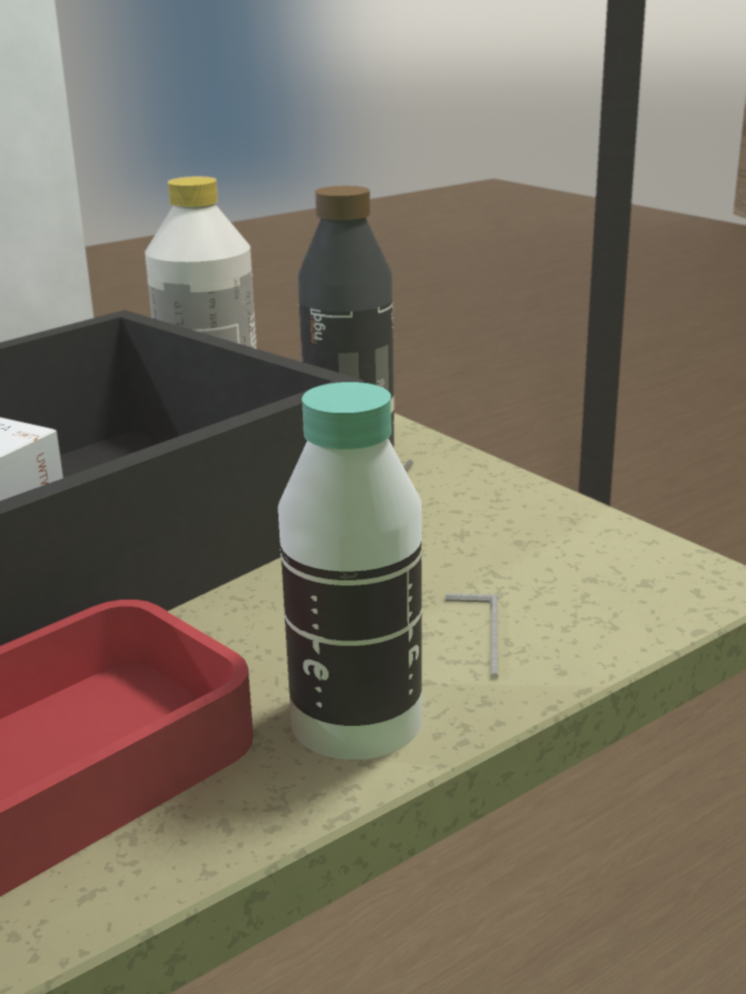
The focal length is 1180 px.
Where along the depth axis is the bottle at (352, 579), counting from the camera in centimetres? ~40.1 cm.
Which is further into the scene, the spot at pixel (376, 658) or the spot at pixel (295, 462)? The spot at pixel (295, 462).
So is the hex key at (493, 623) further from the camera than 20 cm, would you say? Yes.
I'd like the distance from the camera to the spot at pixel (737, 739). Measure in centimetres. ~194.0 cm.
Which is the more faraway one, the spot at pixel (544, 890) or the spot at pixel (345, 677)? The spot at pixel (544, 890).
